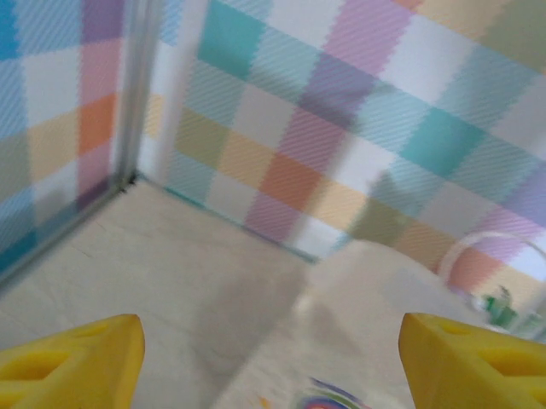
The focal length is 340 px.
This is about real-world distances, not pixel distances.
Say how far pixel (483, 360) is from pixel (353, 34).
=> around 46.9 centimeters
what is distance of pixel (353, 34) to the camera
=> around 44.8 centimeters
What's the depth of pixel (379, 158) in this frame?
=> around 53.0 centimeters
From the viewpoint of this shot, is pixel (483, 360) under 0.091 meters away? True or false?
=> true
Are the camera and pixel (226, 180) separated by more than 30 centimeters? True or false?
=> true
